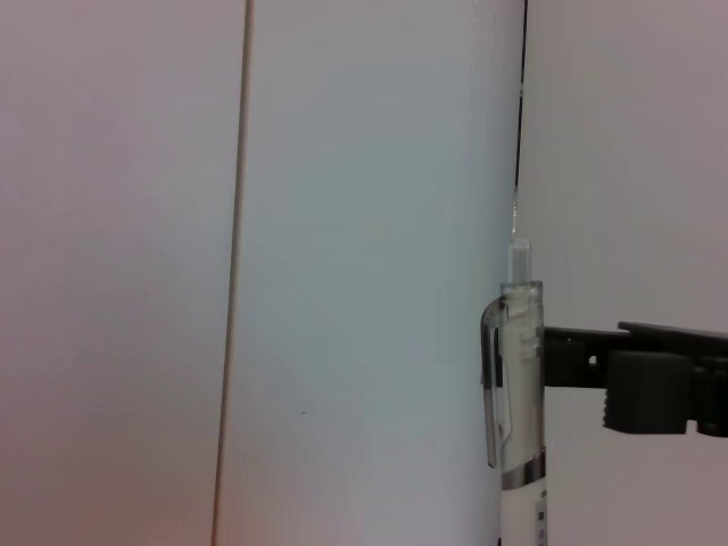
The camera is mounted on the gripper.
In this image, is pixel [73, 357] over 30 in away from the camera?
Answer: Nope
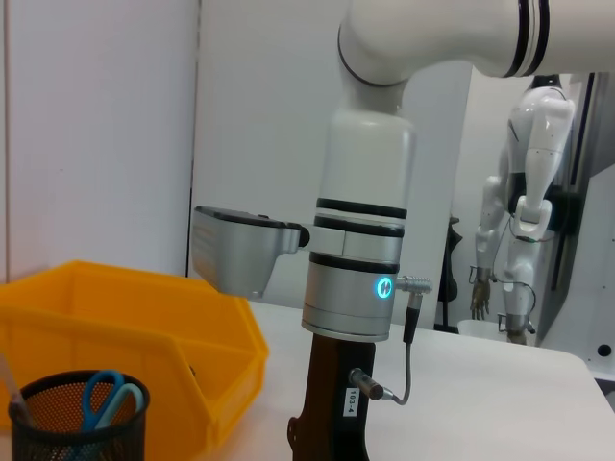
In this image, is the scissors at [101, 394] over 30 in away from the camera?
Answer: Nope
